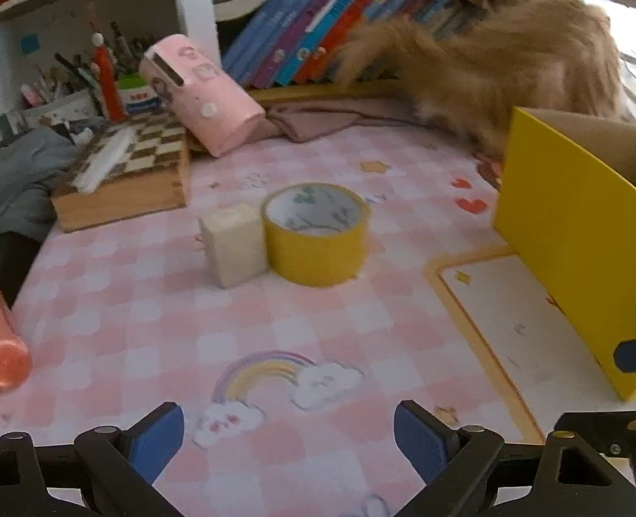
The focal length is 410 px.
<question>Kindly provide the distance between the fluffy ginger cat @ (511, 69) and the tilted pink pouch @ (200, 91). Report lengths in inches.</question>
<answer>14.5 inches</answer>
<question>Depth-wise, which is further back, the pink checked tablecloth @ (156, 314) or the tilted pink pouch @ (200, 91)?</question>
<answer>the tilted pink pouch</answer>
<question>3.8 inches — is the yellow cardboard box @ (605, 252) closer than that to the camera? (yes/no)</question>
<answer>no</answer>
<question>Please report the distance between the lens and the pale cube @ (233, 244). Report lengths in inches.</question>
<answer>11.5 inches</answer>
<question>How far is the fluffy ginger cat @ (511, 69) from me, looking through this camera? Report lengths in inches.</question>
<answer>16.7 inches</answer>
